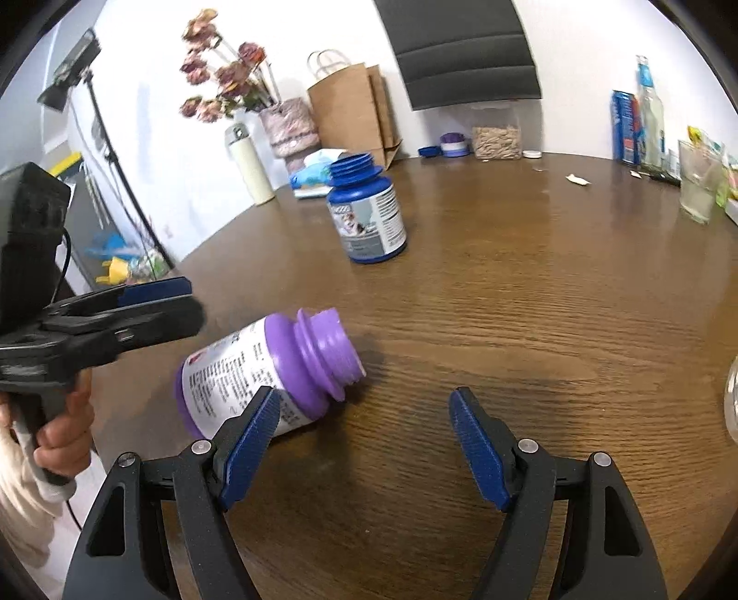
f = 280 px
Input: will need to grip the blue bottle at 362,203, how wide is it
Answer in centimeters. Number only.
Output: 6.0
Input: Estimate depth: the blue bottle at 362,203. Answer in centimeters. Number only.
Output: 23.0
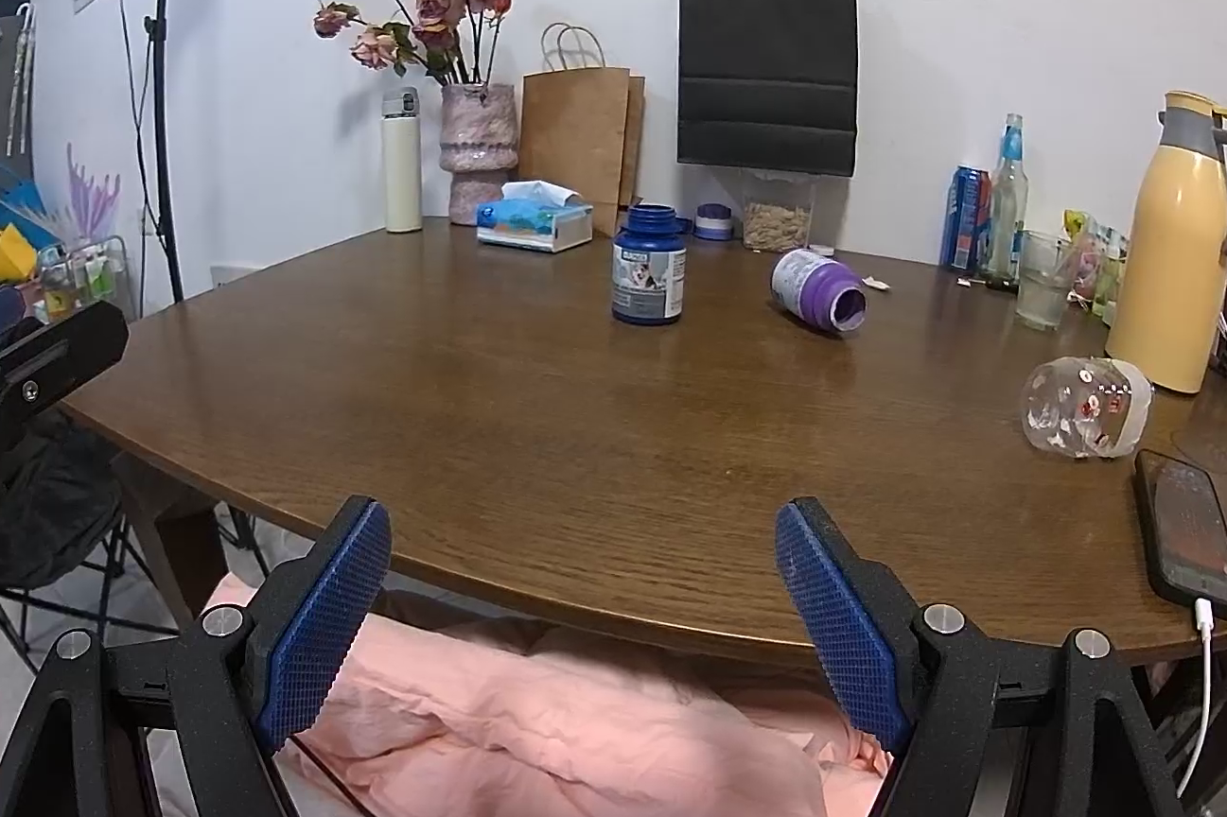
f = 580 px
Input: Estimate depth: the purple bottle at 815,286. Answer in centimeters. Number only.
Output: 47.8
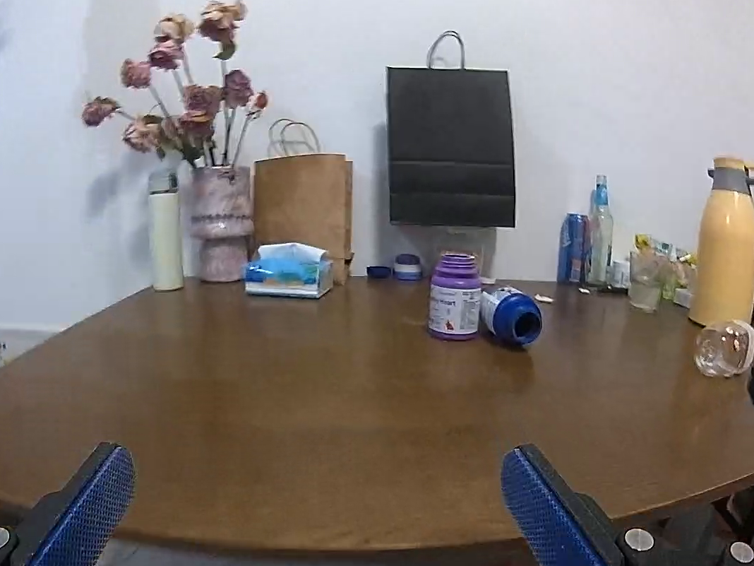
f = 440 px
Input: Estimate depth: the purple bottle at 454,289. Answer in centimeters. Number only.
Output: 48.9
